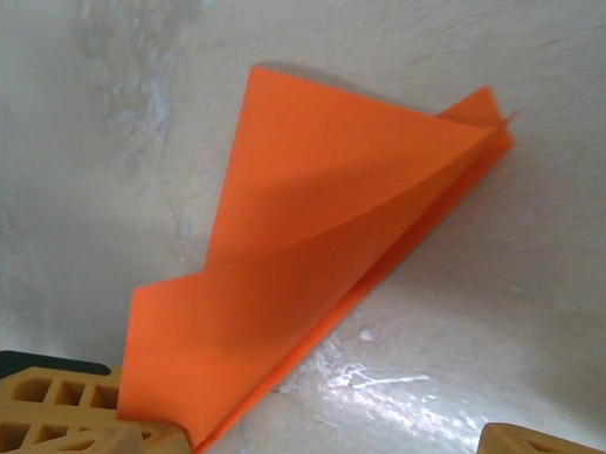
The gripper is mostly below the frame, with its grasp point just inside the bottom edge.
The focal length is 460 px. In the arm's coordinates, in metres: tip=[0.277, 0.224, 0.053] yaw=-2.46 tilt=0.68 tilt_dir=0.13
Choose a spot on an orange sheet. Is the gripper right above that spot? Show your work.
Orange sheet: at (342, 178)
Going straight down, the gripper lands at: (398, 383)
Gap right in the image ≈ -0.016 m
Gap up in the image ≈ 0.056 m
Image right, in the arm's axes = (cos(yaw), sin(yaw)) = (cos(-2.46), sin(-2.46)) = (-0.777, -0.630)
Image up, in the arm's axes = (-sin(yaw), cos(yaw)) = (0.630, -0.777)
Move = gap right * image right + gap up * image up = -0.016 * (-0.777, -0.630) + 0.056 * (0.630, -0.777) = (0.048, -0.033) m
Goal = tip + move = (0.277, 0.224) + (0.048, -0.033) = (0.325, 0.191) m
Distance to move = sqrt(0.048^2 + (-0.033)^2) = 0.058 m
Lined up (within 0.02 m)? 0.058 >= 0.02, so no
